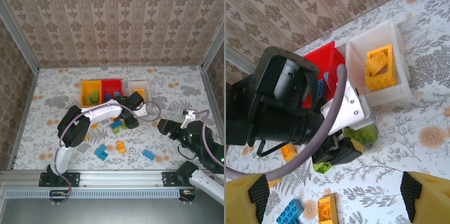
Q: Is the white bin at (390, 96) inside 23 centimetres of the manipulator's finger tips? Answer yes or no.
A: no
